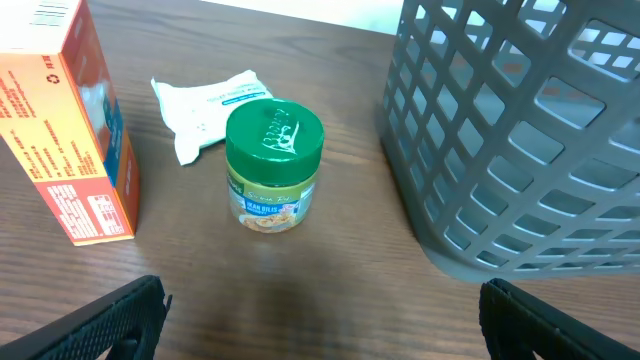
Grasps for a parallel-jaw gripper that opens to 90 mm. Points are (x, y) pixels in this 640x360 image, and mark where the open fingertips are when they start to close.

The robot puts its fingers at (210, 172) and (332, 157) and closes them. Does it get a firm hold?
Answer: Yes

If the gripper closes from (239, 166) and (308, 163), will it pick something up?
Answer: No

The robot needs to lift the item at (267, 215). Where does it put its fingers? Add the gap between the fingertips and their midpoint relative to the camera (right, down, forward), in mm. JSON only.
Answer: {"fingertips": [[212, 153], [330, 163]], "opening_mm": 86, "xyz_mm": [-36, -16, 238]}

